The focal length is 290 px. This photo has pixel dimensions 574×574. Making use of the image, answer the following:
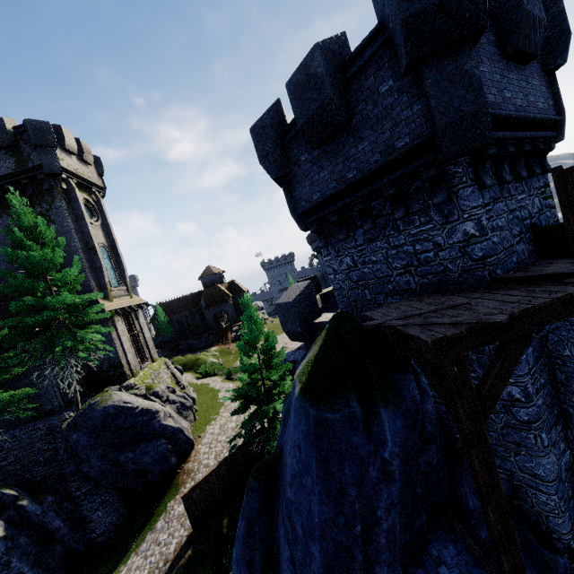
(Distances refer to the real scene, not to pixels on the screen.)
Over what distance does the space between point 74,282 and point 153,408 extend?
943 centimetres

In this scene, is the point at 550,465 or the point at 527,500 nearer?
the point at 550,465

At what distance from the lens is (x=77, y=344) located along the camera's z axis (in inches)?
632

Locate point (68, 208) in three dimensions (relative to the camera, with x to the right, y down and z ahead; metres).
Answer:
(-16.67, -5.99, 21.91)

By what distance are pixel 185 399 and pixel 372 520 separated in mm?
21066

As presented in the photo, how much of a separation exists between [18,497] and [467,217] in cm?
2520

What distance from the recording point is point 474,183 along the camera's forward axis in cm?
584

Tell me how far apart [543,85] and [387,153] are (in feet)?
16.8

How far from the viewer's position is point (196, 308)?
2507 inches

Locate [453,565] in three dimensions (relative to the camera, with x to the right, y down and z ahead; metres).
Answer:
(3.37, 5.64, 5.81)

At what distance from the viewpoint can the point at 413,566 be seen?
6.01 metres

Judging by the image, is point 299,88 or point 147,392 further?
point 147,392

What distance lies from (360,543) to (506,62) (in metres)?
10.5

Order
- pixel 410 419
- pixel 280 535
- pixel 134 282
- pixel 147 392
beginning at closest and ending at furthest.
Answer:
pixel 410 419
pixel 280 535
pixel 147 392
pixel 134 282

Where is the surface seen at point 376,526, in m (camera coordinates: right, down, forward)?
(1.74, 4.66, 5.59)

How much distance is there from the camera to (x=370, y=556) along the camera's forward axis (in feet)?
18.3

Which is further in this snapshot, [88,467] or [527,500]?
[88,467]

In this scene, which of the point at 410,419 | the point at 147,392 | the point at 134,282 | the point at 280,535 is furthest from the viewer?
the point at 134,282

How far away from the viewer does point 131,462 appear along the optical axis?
17.4 meters

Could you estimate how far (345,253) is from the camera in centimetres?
898

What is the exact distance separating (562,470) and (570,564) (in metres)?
2.00

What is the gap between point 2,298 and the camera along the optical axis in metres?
19.8

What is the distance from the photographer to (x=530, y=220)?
7.20 m
